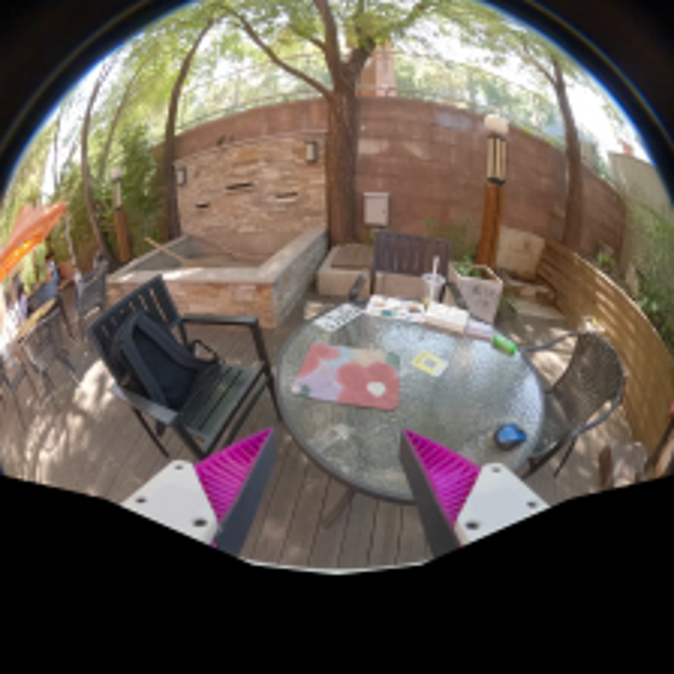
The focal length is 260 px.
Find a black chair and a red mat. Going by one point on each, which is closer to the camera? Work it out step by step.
Black chair: pixel (218, 404), depth ~ 97.4 cm
Red mat: pixel (350, 380), depth ~ 65.9 cm
Depths: 65.9 < 97.4
Closer: red mat
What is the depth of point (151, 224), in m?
3.090
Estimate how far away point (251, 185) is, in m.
3.104
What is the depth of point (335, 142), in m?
2.569
